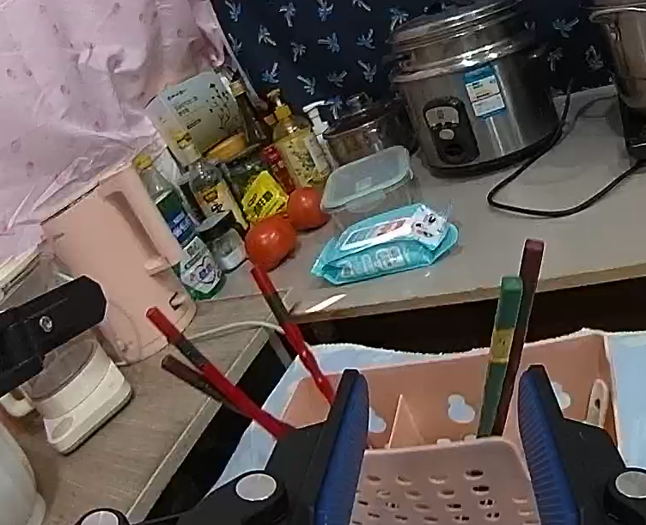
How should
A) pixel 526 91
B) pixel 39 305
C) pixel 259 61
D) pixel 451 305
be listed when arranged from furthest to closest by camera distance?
pixel 259 61 → pixel 526 91 → pixel 451 305 → pixel 39 305

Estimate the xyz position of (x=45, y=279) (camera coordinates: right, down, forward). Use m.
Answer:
(-0.373, 0.023, 0.639)

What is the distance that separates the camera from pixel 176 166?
3.746ft

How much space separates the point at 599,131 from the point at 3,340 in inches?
34.47

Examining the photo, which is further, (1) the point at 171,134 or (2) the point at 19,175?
(1) the point at 171,134

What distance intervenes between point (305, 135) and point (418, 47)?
1.151 feet

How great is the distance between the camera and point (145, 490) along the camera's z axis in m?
0.470

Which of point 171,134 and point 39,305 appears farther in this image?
point 171,134

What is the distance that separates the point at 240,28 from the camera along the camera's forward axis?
3.915 ft

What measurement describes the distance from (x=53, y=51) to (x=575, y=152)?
0.931 m

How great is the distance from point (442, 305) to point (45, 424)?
1.805ft

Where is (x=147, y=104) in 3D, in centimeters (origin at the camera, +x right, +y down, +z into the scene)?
(-39.9, -33.8, 109.7)

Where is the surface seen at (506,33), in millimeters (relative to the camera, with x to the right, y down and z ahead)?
(266, -352, 722)

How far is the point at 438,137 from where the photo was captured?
0.797 metres

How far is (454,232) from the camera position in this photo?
63.8cm

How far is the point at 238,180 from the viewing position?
3.418 feet

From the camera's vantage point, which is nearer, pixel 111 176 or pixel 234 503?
pixel 234 503

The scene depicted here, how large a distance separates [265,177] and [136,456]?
0.627 meters

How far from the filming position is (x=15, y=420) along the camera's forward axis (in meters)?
0.754

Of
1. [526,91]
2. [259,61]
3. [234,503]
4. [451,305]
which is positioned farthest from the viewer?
[259,61]

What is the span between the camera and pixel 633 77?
0.582 metres

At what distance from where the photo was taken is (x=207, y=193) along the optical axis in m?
1.007

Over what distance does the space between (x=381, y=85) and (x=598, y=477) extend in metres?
1.174
